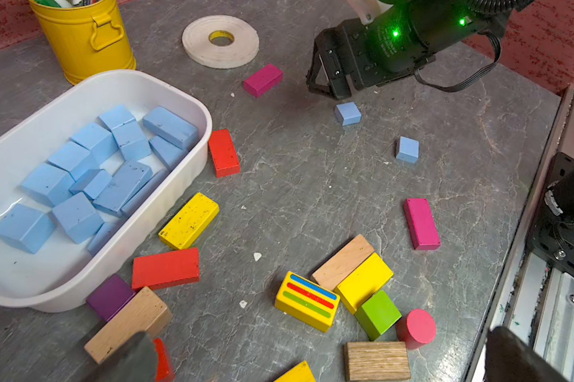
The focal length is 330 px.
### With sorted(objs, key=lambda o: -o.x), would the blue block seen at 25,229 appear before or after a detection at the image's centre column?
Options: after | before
after

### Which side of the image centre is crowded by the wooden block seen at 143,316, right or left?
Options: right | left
left

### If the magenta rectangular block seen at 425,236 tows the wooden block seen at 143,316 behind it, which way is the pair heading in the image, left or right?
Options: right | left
right

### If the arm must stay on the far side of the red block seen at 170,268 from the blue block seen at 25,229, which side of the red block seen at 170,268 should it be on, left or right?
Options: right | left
right

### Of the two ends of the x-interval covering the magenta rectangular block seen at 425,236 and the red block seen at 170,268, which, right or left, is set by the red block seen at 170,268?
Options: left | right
left

